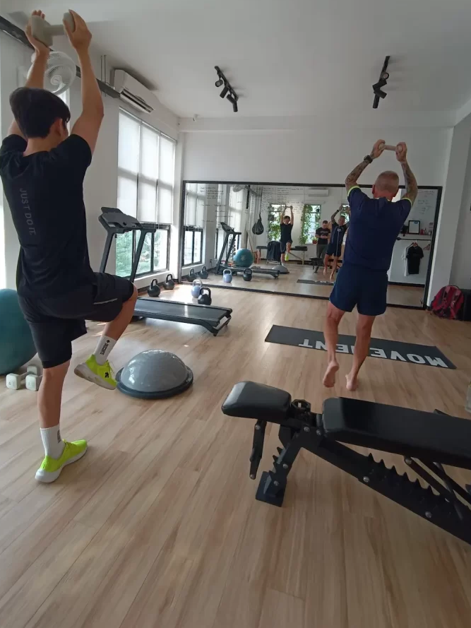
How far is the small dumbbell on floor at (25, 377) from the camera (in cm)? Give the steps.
Opposite edges: (5, 377), (41, 377)
Real size: about 23.6 cm
Apparent size = 41 - 5 = 36 px
Focal length: about 350 px
Depth = focal length * real size / apparent size = 350 * 23.6 / 36 = 229.4 cm
